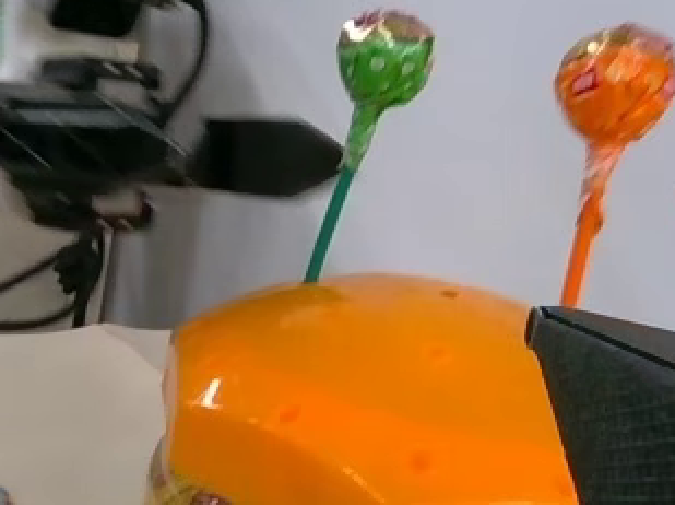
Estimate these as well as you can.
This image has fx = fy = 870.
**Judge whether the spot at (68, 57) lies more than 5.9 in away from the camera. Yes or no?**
Yes

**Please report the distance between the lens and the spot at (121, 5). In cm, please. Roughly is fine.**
29

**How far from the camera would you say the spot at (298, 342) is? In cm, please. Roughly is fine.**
22

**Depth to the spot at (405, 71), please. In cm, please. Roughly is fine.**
24

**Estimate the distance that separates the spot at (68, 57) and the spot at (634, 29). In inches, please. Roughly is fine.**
7

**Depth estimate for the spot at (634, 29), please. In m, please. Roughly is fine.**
0.22

